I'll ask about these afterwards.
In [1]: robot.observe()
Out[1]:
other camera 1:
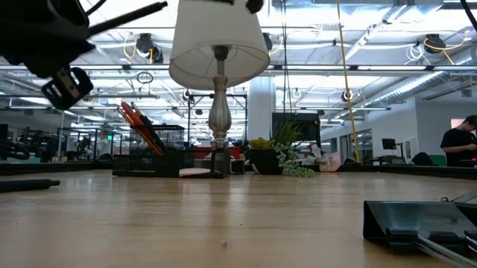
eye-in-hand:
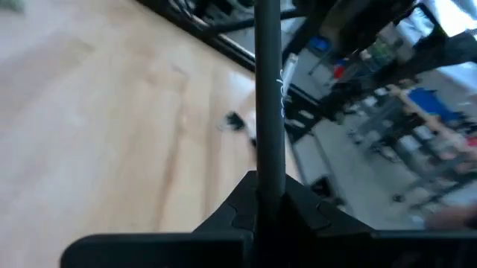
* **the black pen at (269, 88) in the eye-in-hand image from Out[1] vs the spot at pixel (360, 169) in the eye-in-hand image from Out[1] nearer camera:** black pen at (269, 88) in the eye-in-hand image from Out[1]
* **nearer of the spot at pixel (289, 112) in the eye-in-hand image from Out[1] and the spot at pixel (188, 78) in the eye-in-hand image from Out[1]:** spot at pixel (188, 78) in the eye-in-hand image from Out[1]
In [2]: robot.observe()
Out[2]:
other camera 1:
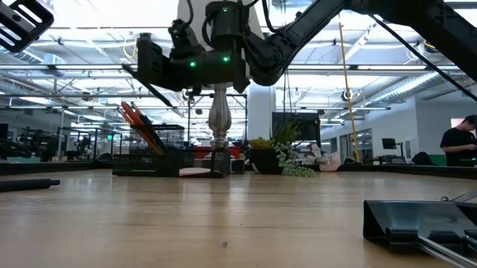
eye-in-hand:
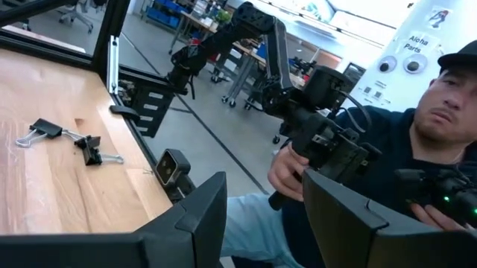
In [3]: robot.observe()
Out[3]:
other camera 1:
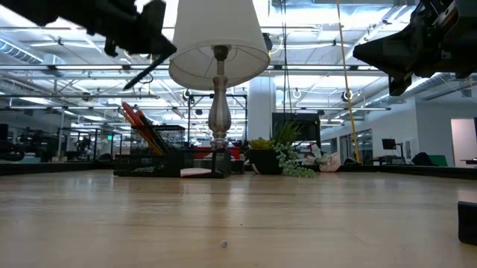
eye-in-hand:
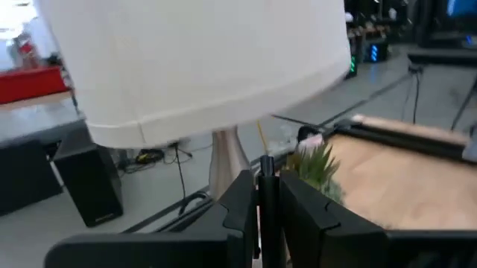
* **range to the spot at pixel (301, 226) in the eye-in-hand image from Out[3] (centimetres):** 7.3
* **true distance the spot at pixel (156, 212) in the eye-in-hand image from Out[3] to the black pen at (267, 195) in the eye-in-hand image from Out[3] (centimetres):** 205.9
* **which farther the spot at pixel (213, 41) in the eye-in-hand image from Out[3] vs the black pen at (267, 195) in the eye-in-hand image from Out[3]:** spot at pixel (213, 41) in the eye-in-hand image from Out[3]
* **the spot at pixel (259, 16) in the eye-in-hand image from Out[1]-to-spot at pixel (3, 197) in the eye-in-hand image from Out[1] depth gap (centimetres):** 7.8
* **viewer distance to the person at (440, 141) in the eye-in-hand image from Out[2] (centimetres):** 49.1
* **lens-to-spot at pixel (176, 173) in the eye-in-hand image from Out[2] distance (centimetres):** 36.2
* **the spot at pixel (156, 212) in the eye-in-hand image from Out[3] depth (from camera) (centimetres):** 194.6
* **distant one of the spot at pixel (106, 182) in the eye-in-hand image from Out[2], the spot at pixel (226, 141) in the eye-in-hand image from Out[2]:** spot at pixel (226, 141) in the eye-in-hand image from Out[2]
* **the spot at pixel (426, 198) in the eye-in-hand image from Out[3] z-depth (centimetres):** 42.9
